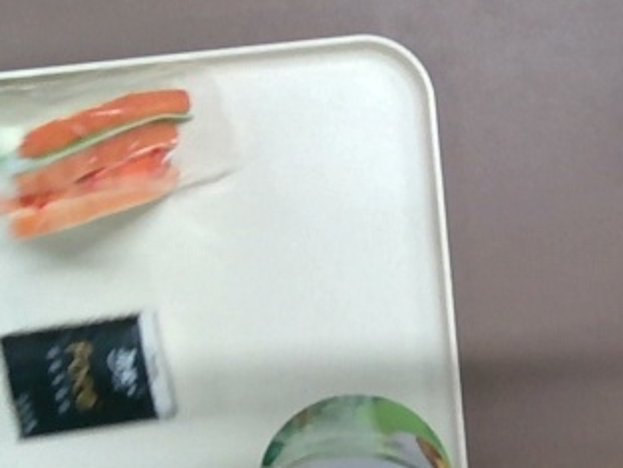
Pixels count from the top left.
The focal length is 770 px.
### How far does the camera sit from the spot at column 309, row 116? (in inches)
15.5 inches

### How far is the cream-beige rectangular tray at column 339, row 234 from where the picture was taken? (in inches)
15.6 inches

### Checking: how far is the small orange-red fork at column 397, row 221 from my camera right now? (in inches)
I can't see the small orange-red fork here.

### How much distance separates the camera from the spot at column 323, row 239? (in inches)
15.6 inches

